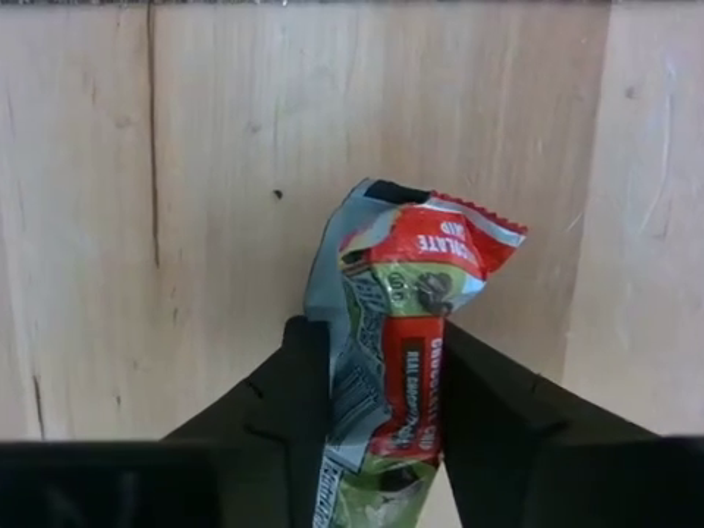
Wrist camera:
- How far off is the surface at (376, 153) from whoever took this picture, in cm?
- It's about 9.9 centimetres away.
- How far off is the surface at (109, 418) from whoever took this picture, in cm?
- It's about 11.8 centimetres away.
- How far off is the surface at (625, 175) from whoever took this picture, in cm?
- It's about 9.6 centimetres away.
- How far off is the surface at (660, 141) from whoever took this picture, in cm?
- It's about 9.4 centimetres away.
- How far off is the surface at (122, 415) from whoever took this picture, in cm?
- It's about 11.8 centimetres away.
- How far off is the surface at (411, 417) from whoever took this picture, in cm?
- It's about 8.4 centimetres away.
